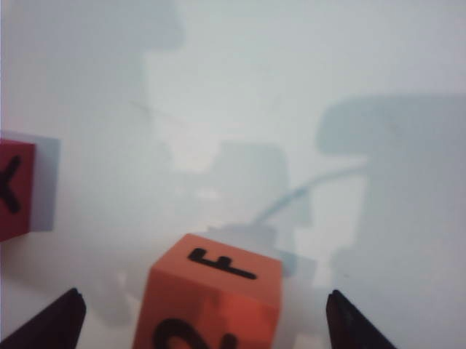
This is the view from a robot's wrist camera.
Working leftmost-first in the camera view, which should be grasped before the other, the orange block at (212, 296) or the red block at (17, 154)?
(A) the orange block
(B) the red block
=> B
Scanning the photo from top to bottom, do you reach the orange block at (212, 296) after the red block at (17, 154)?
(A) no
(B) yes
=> B
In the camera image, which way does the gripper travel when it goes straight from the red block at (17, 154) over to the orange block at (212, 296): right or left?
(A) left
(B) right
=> B
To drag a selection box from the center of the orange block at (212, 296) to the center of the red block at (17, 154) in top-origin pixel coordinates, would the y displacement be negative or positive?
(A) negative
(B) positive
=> A
